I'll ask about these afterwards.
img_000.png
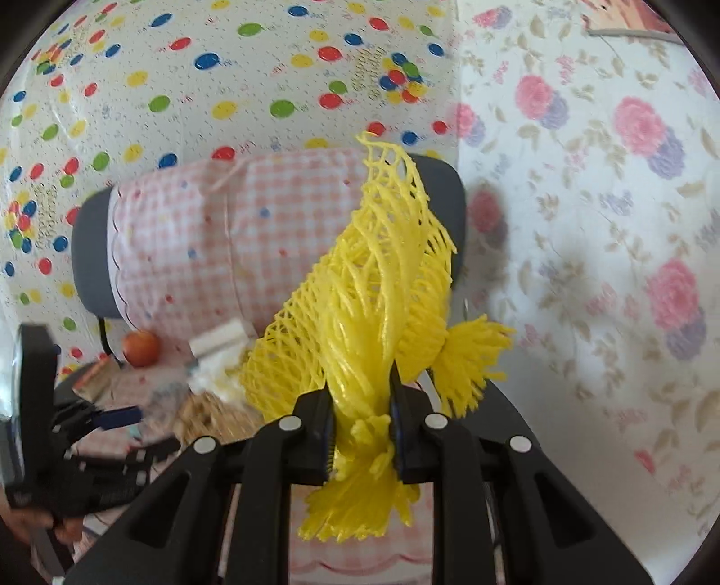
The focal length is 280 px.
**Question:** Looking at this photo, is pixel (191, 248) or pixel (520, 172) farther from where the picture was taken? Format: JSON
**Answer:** {"estimate": "pixel (520, 172)"}

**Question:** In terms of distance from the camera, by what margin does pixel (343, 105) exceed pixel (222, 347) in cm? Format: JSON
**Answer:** {"estimate_cm": 13.0}

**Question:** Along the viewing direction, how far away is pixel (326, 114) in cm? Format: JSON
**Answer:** {"estimate_cm": 50.6}

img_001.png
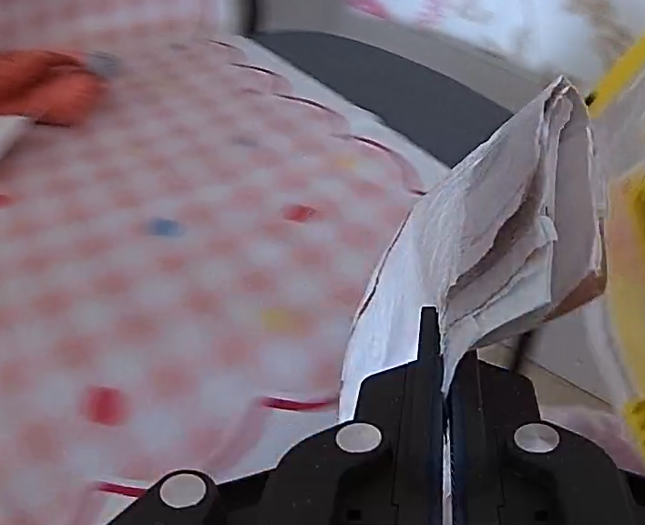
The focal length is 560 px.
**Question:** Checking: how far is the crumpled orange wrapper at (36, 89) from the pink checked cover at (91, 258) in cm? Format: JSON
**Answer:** {"estimate_cm": 16.8}

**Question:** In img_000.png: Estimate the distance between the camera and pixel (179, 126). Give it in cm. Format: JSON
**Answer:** {"estimate_cm": 39.9}

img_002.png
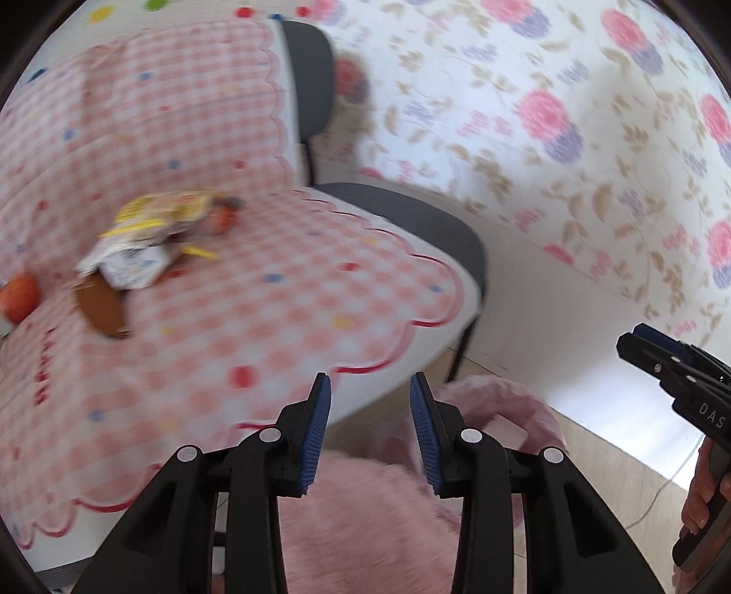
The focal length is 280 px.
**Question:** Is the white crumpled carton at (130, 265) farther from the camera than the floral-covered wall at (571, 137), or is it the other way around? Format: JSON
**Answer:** {"estimate": "floral-covered wall"}

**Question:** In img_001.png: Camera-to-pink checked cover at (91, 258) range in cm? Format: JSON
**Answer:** {"estimate_cm": 25.6}

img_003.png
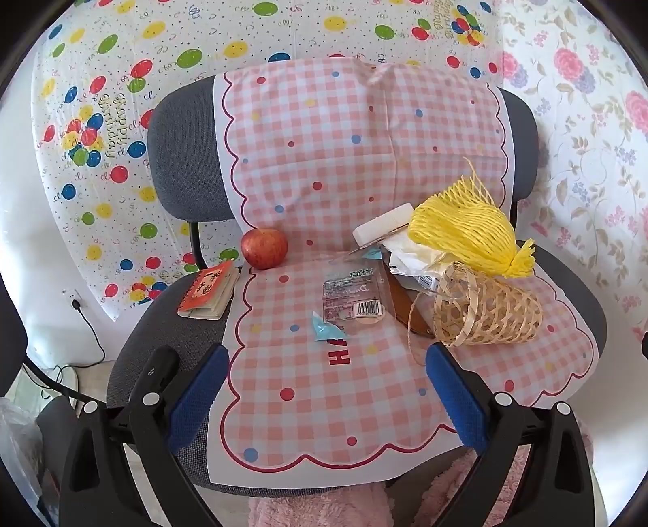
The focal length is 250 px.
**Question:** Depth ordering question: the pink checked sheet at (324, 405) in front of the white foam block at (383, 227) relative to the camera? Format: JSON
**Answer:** {"estimate": true}

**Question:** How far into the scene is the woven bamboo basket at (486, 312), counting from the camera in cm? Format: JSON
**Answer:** {"estimate_cm": 20.8}

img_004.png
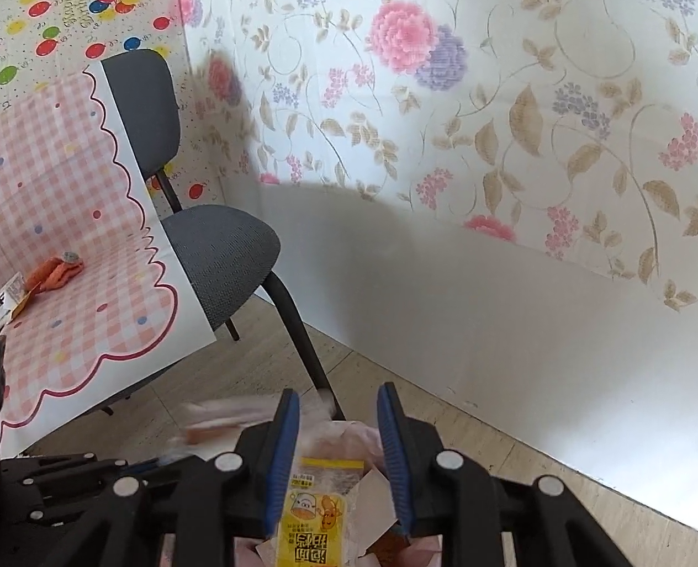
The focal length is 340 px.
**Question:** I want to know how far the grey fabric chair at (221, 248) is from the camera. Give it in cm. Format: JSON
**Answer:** {"estimate_cm": 34.7}

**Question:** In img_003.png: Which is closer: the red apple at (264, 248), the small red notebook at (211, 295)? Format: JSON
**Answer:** {"estimate": "small red notebook"}

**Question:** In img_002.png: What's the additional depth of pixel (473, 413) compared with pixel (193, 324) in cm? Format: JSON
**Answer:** {"estimate_cm": 27.2}

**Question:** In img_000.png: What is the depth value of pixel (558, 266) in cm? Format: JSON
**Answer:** {"estimate_cm": 44.3}

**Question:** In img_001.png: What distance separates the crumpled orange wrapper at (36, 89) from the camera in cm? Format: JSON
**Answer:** {"estimate_cm": 34.3}

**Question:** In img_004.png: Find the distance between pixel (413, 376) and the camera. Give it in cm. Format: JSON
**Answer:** {"estimate_cm": 72.9}

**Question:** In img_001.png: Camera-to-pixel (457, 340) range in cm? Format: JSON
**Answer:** {"estimate_cm": 10.4}

